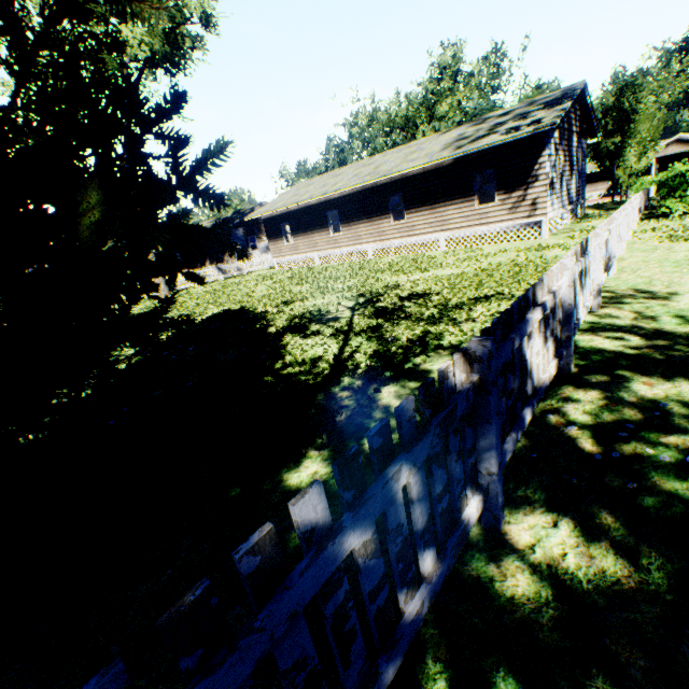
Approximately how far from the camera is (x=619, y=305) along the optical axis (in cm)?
612

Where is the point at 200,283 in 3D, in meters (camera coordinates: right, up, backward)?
(-1.02, 0.43, -2.45)

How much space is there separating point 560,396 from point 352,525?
3.54m

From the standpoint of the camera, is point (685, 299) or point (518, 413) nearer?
point (518, 413)

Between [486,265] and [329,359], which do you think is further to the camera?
[486,265]

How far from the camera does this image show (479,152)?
16.2 m

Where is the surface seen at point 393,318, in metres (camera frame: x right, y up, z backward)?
(1.17, 0.63, -8.22)

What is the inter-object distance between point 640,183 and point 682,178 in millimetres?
47741

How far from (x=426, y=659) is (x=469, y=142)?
19040 millimetres

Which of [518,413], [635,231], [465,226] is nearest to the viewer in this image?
[518,413]

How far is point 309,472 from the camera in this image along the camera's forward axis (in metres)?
3.47

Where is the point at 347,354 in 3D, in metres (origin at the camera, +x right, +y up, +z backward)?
(0.05, -0.19, -6.48)

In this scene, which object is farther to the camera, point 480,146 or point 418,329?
point 480,146

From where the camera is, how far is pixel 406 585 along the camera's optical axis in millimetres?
1655

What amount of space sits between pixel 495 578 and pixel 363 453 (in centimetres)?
164

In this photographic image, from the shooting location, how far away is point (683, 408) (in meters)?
3.28

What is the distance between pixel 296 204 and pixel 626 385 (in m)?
22.5

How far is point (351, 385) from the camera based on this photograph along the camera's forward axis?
16.9ft

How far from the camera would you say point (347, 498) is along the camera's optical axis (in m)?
1.27

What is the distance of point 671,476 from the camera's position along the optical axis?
8.53 feet

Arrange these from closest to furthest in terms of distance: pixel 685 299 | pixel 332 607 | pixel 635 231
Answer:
pixel 332 607 < pixel 685 299 < pixel 635 231

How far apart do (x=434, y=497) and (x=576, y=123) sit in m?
24.4

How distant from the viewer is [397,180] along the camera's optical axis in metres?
19.2
